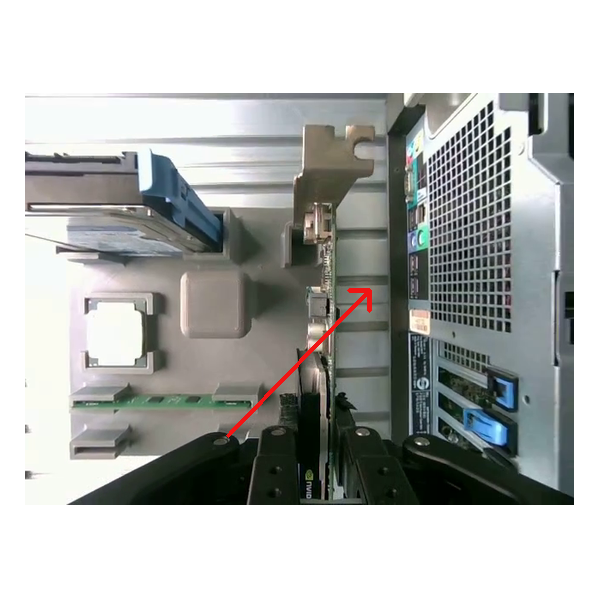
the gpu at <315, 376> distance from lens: 0.14 m
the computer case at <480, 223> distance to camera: 0.17 m
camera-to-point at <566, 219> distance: 0.12 m
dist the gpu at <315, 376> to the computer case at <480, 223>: 0.12 m
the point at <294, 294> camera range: 0.29 m
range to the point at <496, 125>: 0.16 m
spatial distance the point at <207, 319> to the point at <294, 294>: 0.15 m
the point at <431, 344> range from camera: 0.28 m
